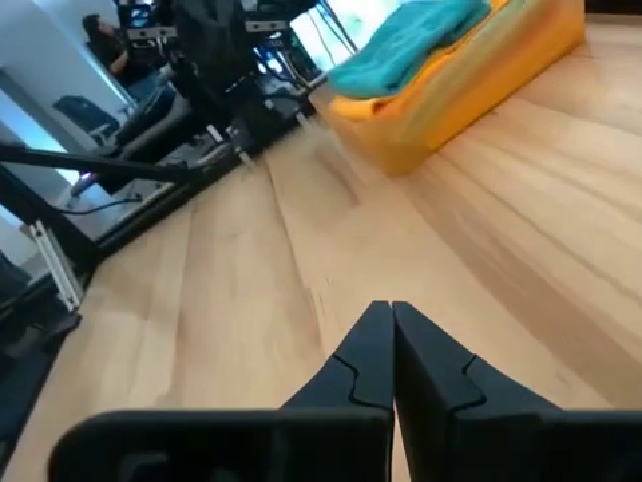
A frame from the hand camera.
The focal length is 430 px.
How much farther the spot at pixel <82, 59> is than the spot at pixel <74, 366> from the camera: 146.5 in.
The spot at pixel <74, 366> and the spot at pixel <82, 59> are 180.4 in apart.
The Euclidean distance from the spot at pixel <233, 368> to the spot at pixel <264, 230> measures 7.2 in.
The camera is separated from the spot at pixel <492, 390> by 2.4 in.
The camera is separated from the spot at pixel <233, 368> by 13.4 in.
